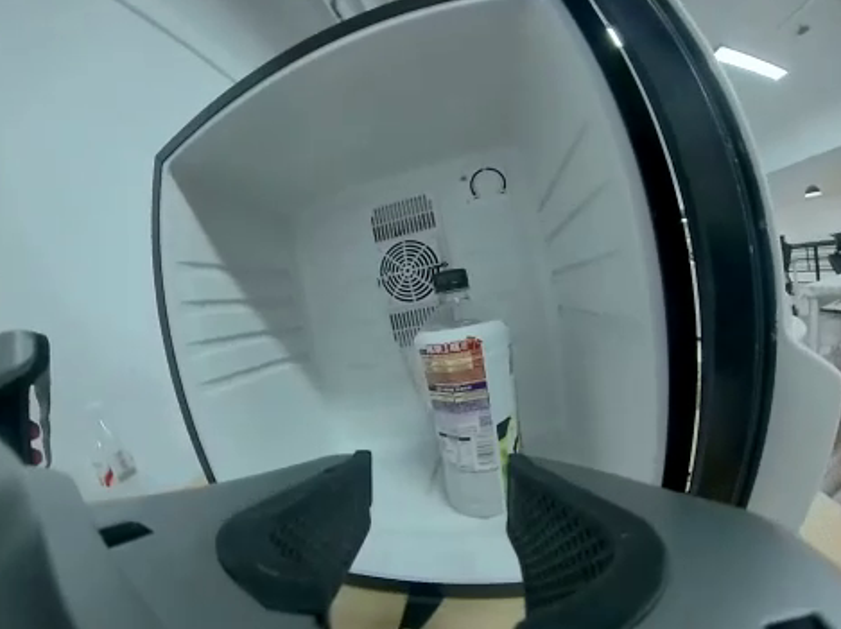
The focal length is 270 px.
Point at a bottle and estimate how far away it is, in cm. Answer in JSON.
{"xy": [461, 348], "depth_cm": 20.3}
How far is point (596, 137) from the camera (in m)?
0.132
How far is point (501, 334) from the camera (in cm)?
21.1
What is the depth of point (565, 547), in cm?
6.8
